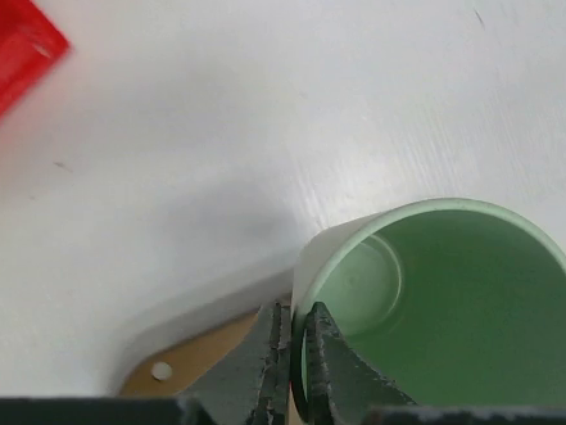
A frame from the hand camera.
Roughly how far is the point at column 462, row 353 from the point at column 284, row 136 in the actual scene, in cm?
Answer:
The distance of the point at column 462, row 353 from the point at column 284, row 136 is about 21.6 cm.
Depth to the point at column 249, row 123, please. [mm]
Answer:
The camera sees the point at column 249, row 123 at a depth of 357 mm.
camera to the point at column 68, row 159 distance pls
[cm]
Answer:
The point at column 68, row 159 has a depth from the camera of 33.7 cm.
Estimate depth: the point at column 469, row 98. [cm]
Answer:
The point at column 469, row 98 sits 38.6 cm from the camera.
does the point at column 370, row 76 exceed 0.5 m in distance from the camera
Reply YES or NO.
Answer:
NO.
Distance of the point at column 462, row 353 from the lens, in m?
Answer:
The camera is separated from the point at column 462, row 353 by 0.187 m.
